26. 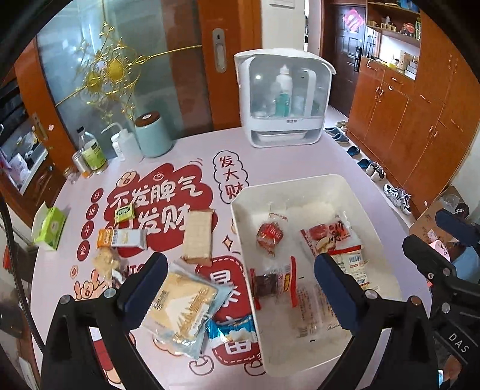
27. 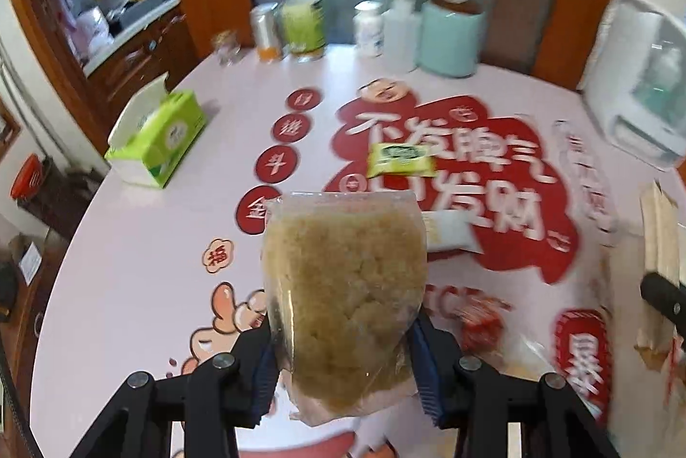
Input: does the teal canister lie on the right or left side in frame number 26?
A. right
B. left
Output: B. left
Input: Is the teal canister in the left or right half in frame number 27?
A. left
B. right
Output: B. right
